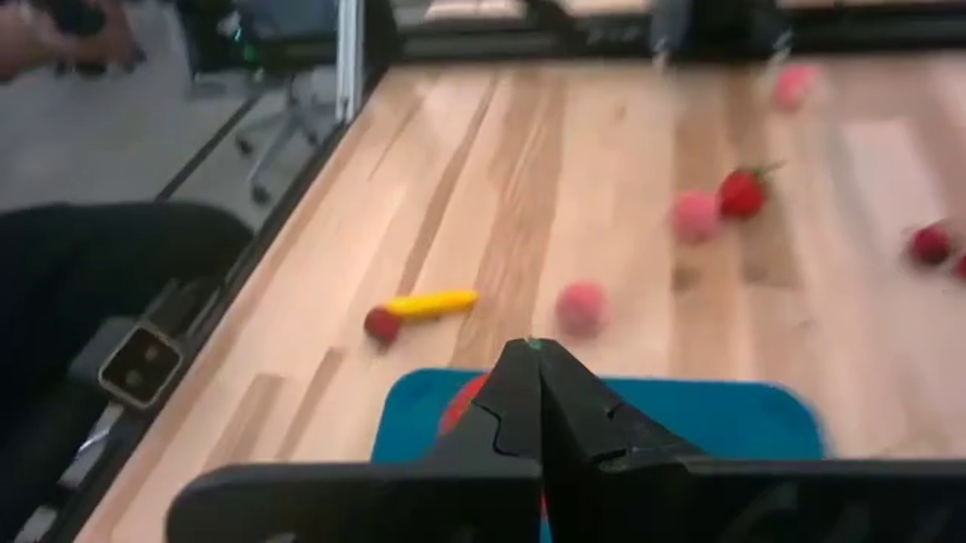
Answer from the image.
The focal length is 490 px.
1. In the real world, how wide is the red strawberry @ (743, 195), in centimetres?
I'd say 3.1 centimeters.
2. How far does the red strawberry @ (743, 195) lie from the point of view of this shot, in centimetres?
Maybe 34.1 centimeters.
